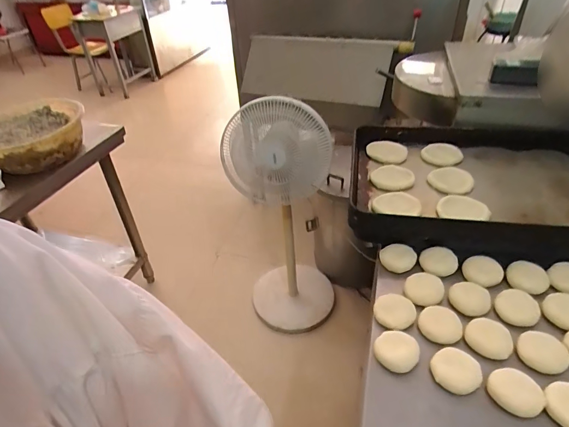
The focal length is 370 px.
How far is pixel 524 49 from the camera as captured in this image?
1.18 meters

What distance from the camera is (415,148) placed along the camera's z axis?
3.286 ft

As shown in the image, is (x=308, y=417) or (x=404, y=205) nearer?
(x=404, y=205)

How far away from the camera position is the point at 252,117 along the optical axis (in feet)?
4.05

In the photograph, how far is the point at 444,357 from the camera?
572 mm

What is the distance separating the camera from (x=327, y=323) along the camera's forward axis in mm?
1599

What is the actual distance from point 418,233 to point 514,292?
7.60 inches

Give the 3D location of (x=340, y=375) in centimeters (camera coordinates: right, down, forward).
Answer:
(22.4, 64.7, 149.9)

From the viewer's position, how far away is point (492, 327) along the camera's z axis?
60.9 centimetres

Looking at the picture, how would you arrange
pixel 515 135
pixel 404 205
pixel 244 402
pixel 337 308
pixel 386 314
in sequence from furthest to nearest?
1. pixel 337 308
2. pixel 515 135
3. pixel 404 205
4. pixel 386 314
5. pixel 244 402

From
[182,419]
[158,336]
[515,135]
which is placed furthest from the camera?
[515,135]

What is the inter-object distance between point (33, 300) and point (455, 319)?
2.032 ft

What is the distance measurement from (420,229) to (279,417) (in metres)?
1.06

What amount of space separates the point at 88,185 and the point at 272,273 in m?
0.87

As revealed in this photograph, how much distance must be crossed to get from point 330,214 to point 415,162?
57.0 cm

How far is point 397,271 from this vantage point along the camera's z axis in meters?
0.74

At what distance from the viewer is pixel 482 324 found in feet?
2.02

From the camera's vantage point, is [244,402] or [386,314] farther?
[386,314]

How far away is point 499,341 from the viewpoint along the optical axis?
1.943ft

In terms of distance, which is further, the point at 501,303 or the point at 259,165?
the point at 259,165

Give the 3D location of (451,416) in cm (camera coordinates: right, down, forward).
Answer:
(22.9, 28.0, 51.5)

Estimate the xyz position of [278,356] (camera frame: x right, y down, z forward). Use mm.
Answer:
(-26, 597, 1561)

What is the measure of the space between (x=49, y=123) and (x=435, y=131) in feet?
4.22
